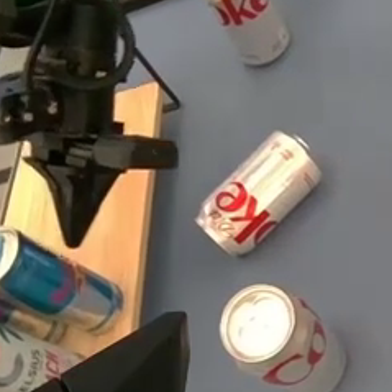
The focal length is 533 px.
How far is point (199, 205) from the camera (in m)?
0.57
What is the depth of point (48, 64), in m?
0.37
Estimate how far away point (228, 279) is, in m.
0.51
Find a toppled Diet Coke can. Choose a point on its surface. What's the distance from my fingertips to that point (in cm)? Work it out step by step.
Where the fingertips would meet: at (324, 335), depth ≈ 11.0 cm
Toppled Diet Coke can: at (258, 191), depth ≈ 47.9 cm
Ahead = object depth - fingertip depth = 47.9 - 11.0 = 36.9 cm
Right of the fingertips ≈ -2.6 cm
Down from the fingertips ≈ -6.5 cm
Total distance = √(ahead² + right² + down²) = √(36.9² + (-2.6)² + (-6.5)²) = 37.6 cm
